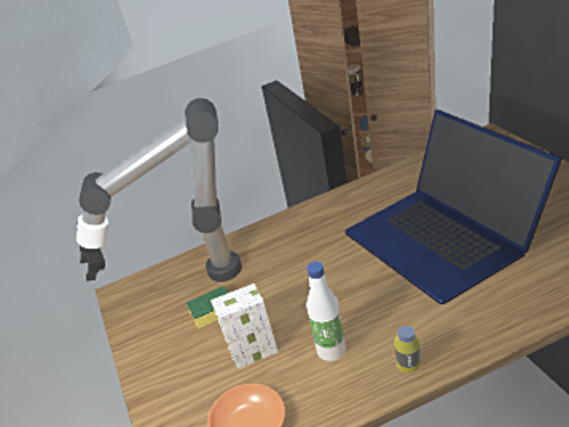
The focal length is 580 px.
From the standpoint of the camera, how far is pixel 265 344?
1.193 m

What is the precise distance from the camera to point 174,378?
1.209 meters

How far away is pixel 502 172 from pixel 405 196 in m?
0.298

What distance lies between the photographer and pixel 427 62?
238.2 centimetres

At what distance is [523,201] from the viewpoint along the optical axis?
130.6cm

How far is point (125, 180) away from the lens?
49.89 inches

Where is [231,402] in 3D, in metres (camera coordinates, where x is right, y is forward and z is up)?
(-0.103, 1.113, -0.373)

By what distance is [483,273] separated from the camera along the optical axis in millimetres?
1287

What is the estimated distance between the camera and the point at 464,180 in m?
1.438

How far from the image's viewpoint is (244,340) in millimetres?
1166

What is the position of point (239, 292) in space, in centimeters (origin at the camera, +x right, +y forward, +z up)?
(-9.0, 116.2, -15.9)

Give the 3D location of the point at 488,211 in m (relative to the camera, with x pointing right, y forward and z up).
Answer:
(0.467, 1.388, 0.002)

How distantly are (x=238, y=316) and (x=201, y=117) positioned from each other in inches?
16.19

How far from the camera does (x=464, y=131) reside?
1.420 m

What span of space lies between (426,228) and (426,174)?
0.168m

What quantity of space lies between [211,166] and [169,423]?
55.2 centimetres
